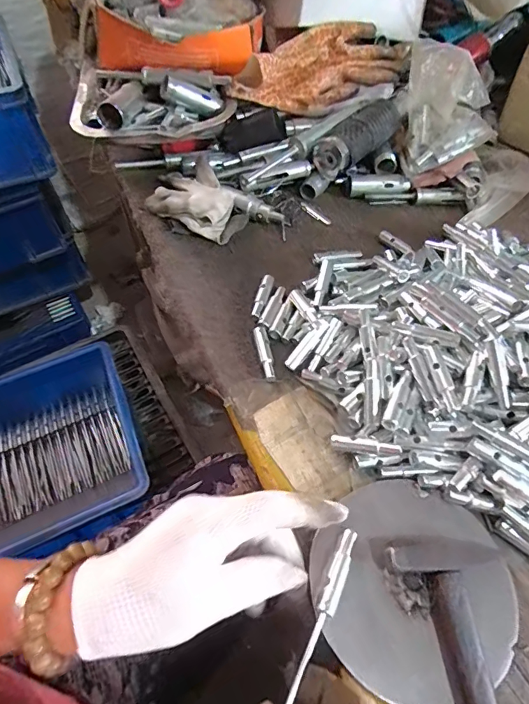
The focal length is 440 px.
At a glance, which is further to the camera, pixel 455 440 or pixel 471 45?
pixel 471 45

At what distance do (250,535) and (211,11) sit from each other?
0.560 metres

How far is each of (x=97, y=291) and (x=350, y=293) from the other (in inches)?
38.46

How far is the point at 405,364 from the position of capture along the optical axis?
0.342m

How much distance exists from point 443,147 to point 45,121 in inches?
37.43

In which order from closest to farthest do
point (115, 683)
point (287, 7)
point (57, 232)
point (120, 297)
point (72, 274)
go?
point (115, 683)
point (287, 7)
point (57, 232)
point (72, 274)
point (120, 297)

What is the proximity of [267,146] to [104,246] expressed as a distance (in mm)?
859

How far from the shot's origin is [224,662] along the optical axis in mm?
399

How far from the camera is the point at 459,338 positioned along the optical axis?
335 mm

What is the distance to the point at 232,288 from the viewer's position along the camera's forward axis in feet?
1.366

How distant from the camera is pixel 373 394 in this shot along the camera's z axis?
332 mm

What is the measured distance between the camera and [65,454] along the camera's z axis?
643 mm

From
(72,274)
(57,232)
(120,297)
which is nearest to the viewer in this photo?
(57,232)

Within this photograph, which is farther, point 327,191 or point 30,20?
point 30,20

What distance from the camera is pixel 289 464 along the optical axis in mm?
325

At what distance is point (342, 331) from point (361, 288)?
0.160 feet

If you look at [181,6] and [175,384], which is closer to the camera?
[181,6]

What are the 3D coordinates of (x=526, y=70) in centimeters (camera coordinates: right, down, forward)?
(31.3, -33.6, 52.4)

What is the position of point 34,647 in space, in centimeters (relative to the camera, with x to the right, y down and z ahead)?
(-12.3, 15.8, 23.5)

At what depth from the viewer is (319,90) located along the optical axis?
0.518m

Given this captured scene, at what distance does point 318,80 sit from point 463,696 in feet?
1.906

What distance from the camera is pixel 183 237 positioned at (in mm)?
460

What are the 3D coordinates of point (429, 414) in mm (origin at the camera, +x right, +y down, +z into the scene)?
(121, 46, 322)
